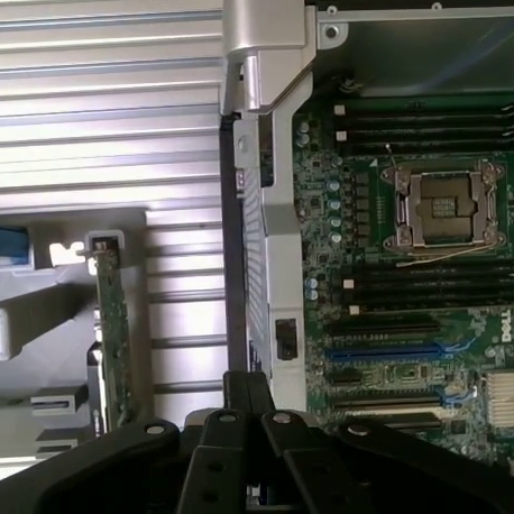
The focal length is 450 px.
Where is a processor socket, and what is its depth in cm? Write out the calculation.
Location: (446, 216)
Edge pixels: (395, 210), (495, 206)
Apparent span = sqrt((495 - 395)^2 + (210 - 206)^2) = 100 px
Real span: about 8.1 cm
Depth = focal length * real span / apparent span = 450 * 8.1 / 100 = 36.5 cm
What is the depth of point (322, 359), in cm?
36.0
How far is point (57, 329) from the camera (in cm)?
37.4
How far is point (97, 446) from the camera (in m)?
0.10
